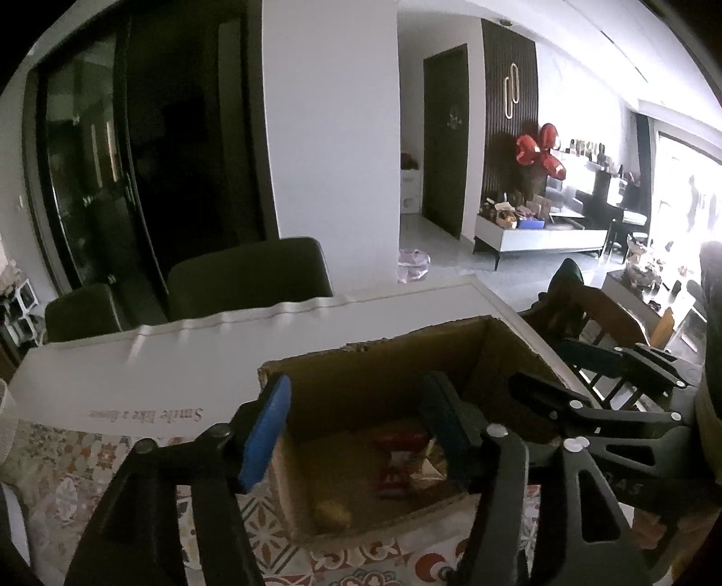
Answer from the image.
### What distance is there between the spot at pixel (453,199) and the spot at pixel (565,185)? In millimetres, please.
~1347 millimetres

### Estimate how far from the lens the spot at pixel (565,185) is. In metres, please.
It's roughly 2.171 metres from the lens.

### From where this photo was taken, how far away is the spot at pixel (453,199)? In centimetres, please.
266.3 centimetres from the camera.

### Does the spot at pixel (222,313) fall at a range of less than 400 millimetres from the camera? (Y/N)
N

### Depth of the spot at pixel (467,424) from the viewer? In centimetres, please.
7.9 centimetres from the camera.

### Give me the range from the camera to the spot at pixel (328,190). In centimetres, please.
It's roughly 117.8 centimetres from the lens.

